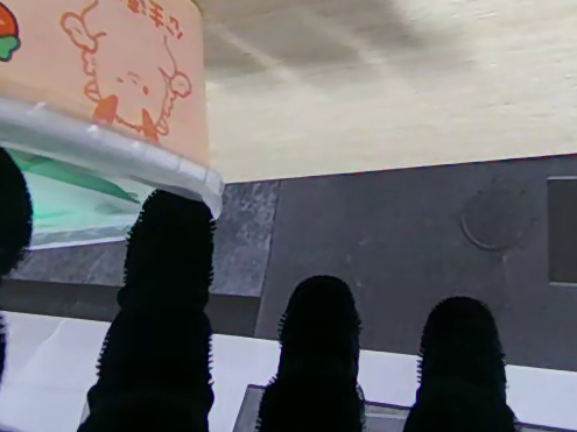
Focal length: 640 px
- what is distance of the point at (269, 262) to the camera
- About 40.5 centimetres from the camera.
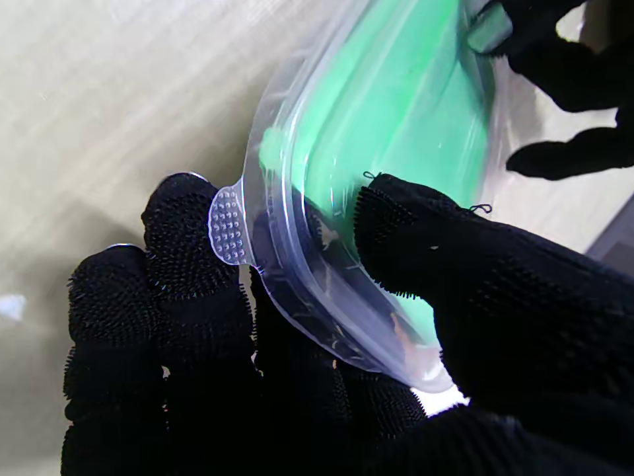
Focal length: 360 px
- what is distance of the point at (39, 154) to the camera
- About 9.7 centimetres from the camera.
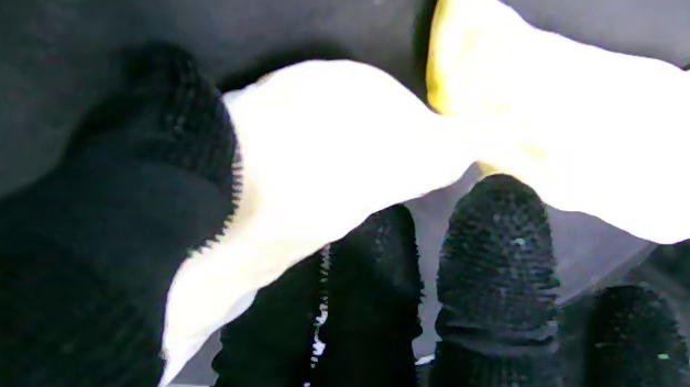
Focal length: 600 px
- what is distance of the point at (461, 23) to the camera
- About 10.3 centimetres from the camera.
